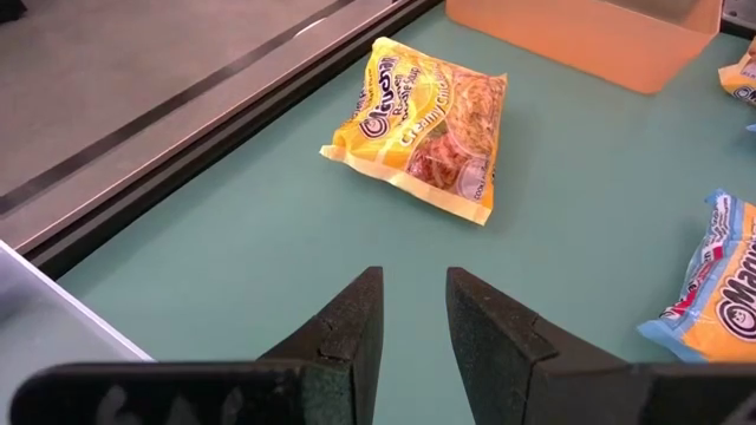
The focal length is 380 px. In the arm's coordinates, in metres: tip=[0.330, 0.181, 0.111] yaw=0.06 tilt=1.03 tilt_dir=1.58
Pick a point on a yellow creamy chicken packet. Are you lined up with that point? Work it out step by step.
Yellow creamy chicken packet: pixel (421, 128)
Where the gripper would land if it went straight down: (385, 390)
Offset right in the image ~ 0.022 m
Offset up in the image ~ 0.157 m
Image right, in the arm's axes = (cos(yaw), sin(yaw)) = (cos(0.06), sin(0.06)) = (0.998, 0.060)
Image up, in the arm's axes = (-sin(yaw), cos(yaw)) = (-0.060, 0.998)
Move = offset right * image right + offset up * image up = 0.022 * (0.998, 0.060) + 0.157 * (-0.060, 0.998) = (0.013, 0.158) m
New position = tip + move = (0.330, 0.181) + (0.013, 0.158) = (0.343, 0.339) m
Distance to move = sqrt(0.013**2 + 0.158**2) = 0.159 m
Lined up (within 0.02 m)? 0.159 >= 0.02, so no
